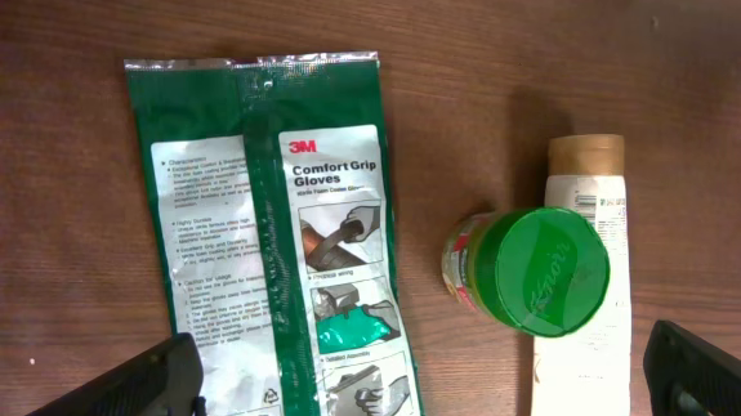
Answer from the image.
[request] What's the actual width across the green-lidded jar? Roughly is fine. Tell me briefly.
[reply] Probably around 6 cm.
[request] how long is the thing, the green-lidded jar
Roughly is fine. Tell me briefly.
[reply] Approximately 9 cm.
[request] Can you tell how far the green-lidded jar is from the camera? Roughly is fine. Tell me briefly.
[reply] 20 cm or so.
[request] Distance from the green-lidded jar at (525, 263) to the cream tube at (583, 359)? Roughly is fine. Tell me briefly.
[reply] 12 cm or so.
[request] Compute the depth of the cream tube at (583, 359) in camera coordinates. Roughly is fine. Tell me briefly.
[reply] About 27 cm from the camera.
